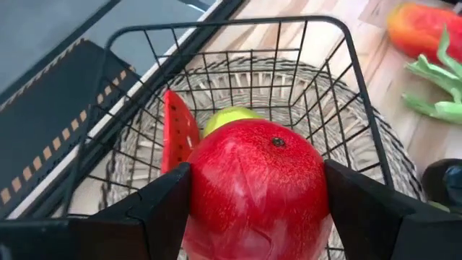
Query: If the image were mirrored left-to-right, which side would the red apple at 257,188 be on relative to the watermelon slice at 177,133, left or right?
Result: left
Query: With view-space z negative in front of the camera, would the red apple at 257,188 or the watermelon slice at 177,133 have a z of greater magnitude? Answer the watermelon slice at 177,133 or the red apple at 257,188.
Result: the watermelon slice
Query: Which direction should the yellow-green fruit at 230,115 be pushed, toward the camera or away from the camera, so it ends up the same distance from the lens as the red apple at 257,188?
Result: toward the camera
